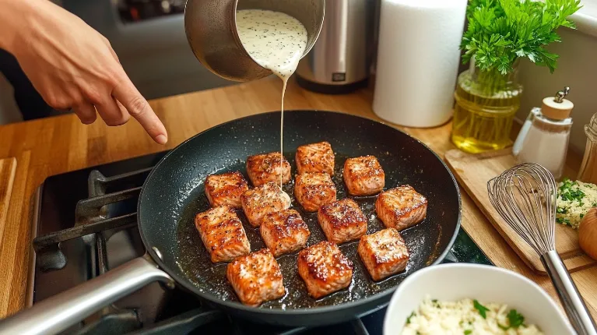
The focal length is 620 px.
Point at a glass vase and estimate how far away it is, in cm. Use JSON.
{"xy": [485, 109], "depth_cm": 91.9}
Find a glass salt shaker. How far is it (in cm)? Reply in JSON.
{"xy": [546, 134], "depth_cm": 85.3}
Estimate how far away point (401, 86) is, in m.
0.996
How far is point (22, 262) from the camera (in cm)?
79.3
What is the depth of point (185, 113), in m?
1.097
